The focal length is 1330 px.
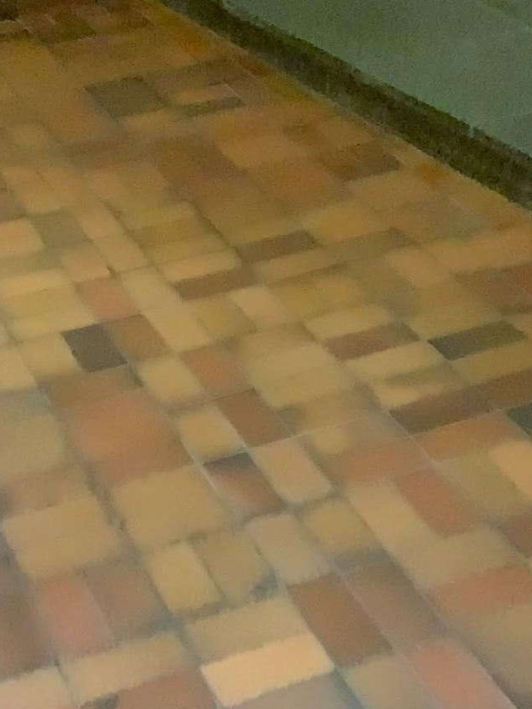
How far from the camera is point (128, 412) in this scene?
2699 mm

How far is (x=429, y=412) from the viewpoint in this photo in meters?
2.67

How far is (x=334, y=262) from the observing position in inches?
127

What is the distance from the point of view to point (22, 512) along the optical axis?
7.96 ft

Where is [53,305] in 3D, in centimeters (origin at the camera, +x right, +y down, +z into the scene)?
(-49, -11, 308)

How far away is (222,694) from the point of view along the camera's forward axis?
2.03 meters

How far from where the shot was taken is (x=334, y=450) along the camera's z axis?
8.42ft

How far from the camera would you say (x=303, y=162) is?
3712mm

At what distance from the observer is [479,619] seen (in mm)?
2158

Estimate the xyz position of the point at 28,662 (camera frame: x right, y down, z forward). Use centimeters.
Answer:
(-38, 50, 210)

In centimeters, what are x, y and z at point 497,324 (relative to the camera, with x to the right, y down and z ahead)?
(51, -6, 294)

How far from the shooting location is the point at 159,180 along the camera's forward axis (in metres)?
3.65
